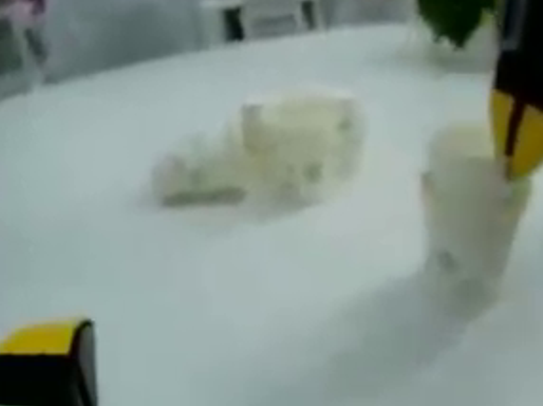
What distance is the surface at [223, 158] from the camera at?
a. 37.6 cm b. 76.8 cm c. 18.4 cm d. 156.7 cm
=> a
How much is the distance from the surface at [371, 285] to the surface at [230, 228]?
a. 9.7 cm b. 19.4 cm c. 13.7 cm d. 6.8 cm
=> c
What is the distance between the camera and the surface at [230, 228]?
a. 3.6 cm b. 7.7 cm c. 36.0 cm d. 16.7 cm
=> c
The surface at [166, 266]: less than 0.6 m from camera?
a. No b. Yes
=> b
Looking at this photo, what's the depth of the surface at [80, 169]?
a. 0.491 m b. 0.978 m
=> a
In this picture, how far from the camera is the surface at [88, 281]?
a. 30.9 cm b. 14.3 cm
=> a
